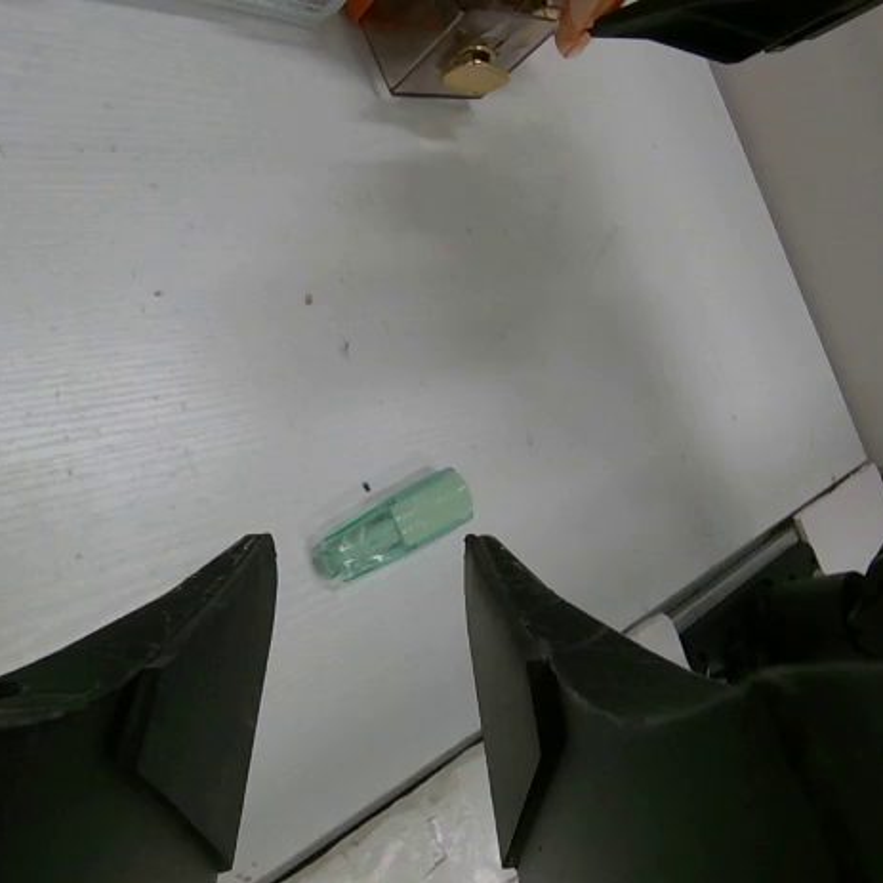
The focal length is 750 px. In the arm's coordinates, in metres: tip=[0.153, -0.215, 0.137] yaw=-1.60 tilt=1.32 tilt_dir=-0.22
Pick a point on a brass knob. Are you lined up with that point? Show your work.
Brass knob: pixel (472, 75)
Spot straight below the gripper: (140, 633)
Error right in the image: about 0.129 m
Error up in the image: about 0.303 m
Image right, in the arm's axes = (cos(yaw), sin(yaw)) = (cos(-1.60), sin(-1.60)) = (-0.029, -1.000)
Image up, in the arm's axes = (-sin(yaw), cos(yaw)) = (1.000, -0.029)
Move = error right * image right + error up * image up = 0.129 * (-0.029, -1.000) + 0.303 * (1.000, -0.029) = (0.299, -0.138) m
New position = tip + move = (0.153, -0.215) + (0.299, -0.138) = (0.452, -0.353) m
Length of the move = sqrt(0.299^2 + (-0.138)^2) = 0.329 m
Lined up (within 0.02 m)? 0.329 >= 0.02, so no
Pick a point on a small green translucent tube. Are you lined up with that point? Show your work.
Small green translucent tube: pixel (433, 506)
Spot straight below the gripper: (140, 633)
Error right in the image: about 0.119 m
Error up in the image: about 0.065 m
Image right, in the arm's axes = (cos(yaw), sin(yaw)) = (cos(-1.60), sin(-1.60)) = (-0.029, -1.000)
Image up, in the arm's axes = (-sin(yaw), cos(yaw)) = (1.000, -0.029)
Move = error right * image right + error up * image up = 0.119 * (-0.029, -1.000) + 0.065 * (1.000, -0.029) = (0.062, -0.121) m
New position = tip + move = (0.153, -0.215) + (0.062, -0.121) = (0.215, -0.336) m
Length of the move = sqrt(0.062^2 + (-0.121)^2) = 0.136 m
Lined up (within 0.02 m)? 0.136 >= 0.02, so no
